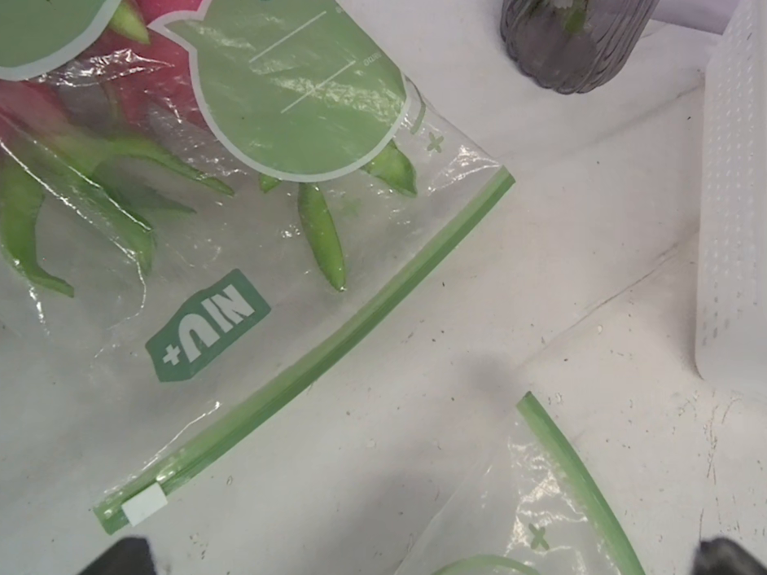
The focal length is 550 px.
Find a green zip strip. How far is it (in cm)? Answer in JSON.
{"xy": [196, 455], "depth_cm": 22.3}
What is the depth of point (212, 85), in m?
0.252
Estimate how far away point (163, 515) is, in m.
0.247
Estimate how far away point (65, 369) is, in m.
0.259
